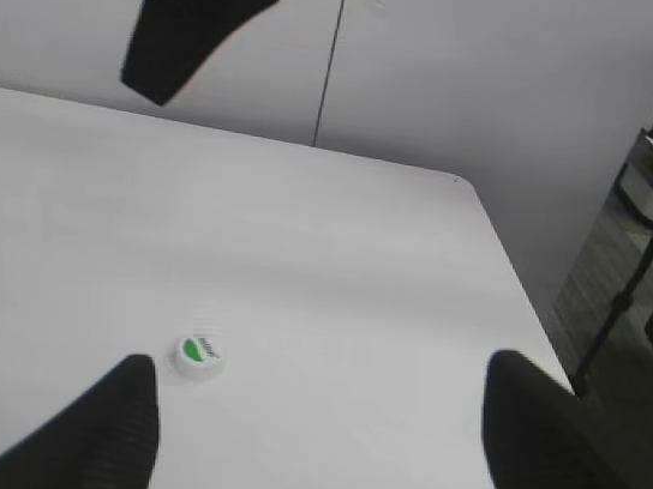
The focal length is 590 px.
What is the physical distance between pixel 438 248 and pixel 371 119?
0.850 feet

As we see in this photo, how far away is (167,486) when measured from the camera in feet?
1.04

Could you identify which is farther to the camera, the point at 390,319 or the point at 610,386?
the point at 610,386

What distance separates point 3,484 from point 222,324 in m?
0.36

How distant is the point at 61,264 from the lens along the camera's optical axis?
0.45 m

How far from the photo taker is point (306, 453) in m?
0.35

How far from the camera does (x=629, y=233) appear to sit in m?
2.17

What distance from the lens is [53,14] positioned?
645 millimetres

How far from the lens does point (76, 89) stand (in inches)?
27.33

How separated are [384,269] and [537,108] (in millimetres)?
384

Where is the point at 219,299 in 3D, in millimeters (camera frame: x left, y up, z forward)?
(82, -42, 451)

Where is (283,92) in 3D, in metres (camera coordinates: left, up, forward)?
(0.055, 0.195, 0.749)

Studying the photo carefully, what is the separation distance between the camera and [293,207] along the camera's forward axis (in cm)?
59.3

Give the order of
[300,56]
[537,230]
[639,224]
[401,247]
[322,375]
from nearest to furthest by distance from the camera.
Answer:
[322,375], [401,247], [300,56], [537,230], [639,224]

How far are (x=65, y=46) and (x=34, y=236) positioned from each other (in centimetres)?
30.4

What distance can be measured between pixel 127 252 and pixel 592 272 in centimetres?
170.8

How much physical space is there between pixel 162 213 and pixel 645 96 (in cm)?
63.3

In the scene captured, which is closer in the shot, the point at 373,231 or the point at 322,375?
the point at 322,375

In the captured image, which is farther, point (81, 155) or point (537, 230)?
point (537, 230)

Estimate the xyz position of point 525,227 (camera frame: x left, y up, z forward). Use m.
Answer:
(-0.293, 0.026, 0.884)

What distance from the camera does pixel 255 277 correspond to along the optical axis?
484 millimetres

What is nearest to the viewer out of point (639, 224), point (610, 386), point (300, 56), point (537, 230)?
point (300, 56)

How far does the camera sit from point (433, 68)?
0.74 meters
